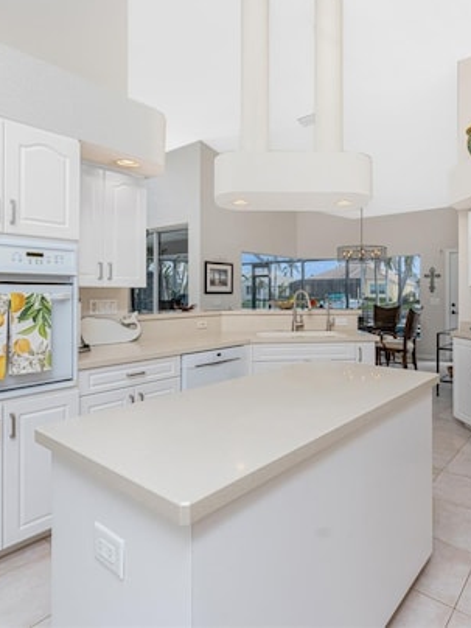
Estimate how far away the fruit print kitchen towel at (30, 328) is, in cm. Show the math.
Endpoints: (31, 292), (29, 374)
True span ≈ 38.6 cm
Apparent span = √((31 - 29)² + (374 - 292)²) = 82 px
Focal length ≈ 420 px
Depth = focal length · true span / apparent span = 420 · 38.6 / 82 = 197.7 cm
